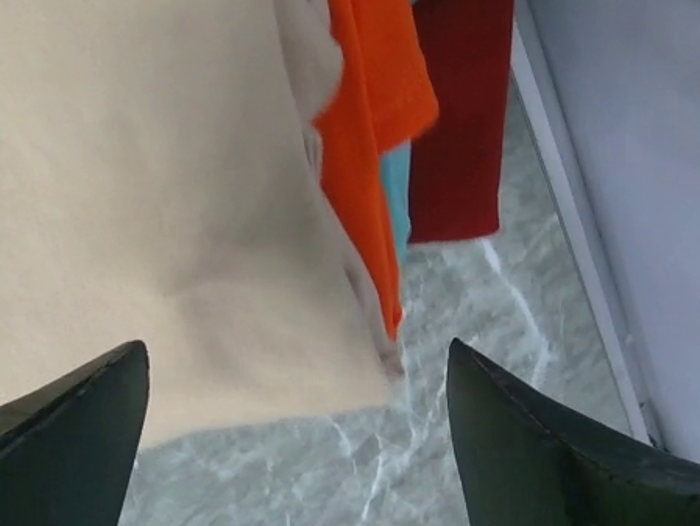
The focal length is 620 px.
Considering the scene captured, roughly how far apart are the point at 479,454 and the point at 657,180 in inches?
7.11

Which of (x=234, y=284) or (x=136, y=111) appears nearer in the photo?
(x=136, y=111)

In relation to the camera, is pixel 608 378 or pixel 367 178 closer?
pixel 367 178

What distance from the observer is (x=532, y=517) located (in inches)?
3.51

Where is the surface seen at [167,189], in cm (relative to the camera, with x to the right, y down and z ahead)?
(-4.4, -1.8, 14.6)

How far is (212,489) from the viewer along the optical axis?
34.7cm

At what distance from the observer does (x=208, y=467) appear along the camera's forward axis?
340 millimetres

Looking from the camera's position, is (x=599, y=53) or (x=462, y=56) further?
(x=599, y=53)

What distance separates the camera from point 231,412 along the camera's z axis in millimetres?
178

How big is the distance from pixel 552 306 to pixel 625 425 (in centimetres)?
11.1

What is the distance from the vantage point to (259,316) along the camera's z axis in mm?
164

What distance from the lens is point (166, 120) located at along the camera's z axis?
140 millimetres

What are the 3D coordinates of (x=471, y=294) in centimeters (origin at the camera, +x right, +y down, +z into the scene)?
(6.3, 1.6, 32.5)

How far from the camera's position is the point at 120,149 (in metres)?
0.14

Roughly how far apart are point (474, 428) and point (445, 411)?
24.0 centimetres

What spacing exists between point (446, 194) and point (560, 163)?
0.09 metres

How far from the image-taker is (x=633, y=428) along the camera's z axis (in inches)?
15.28

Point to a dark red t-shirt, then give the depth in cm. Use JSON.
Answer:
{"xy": [468, 81], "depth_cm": 21.8}
